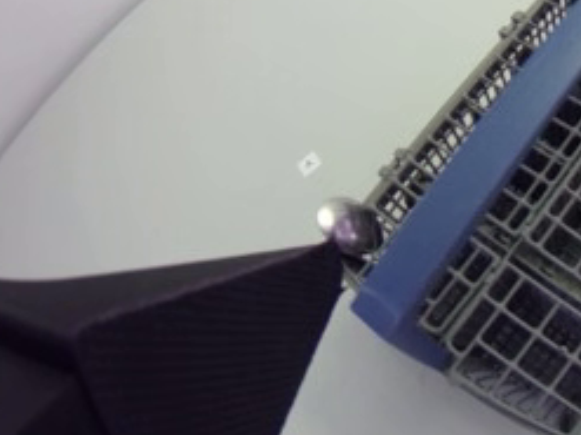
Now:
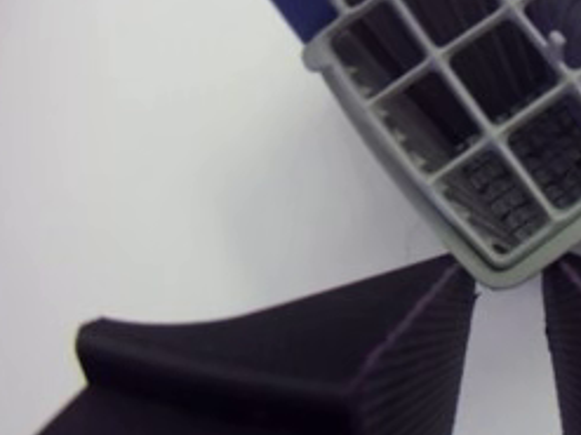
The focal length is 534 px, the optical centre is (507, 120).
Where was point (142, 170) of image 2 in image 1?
hidden
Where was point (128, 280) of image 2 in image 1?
hidden
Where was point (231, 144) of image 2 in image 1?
hidden
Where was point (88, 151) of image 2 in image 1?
hidden
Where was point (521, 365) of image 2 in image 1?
out of view
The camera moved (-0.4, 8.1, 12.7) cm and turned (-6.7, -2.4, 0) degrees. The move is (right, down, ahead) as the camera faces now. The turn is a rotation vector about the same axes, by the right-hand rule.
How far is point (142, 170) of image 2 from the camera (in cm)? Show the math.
Match in image 1: hidden, so can't triangulate
Depth by eye ≈ 25.5 cm
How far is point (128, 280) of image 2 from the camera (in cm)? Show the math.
Match in image 1: hidden, so can't triangulate
Depth by eye ≈ 23.3 cm
